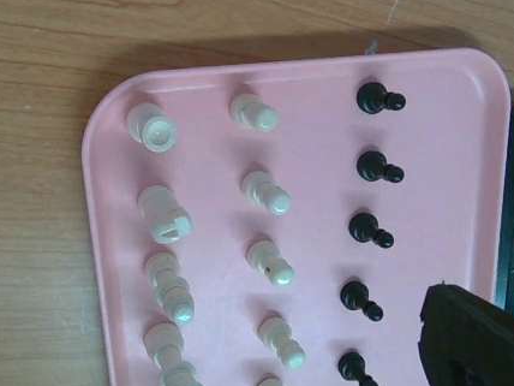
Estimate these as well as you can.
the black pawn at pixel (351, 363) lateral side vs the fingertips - right
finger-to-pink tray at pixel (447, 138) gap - 8.2 in
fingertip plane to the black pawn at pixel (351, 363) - 4.4 in
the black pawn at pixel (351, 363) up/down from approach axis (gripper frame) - down by 5.8 in
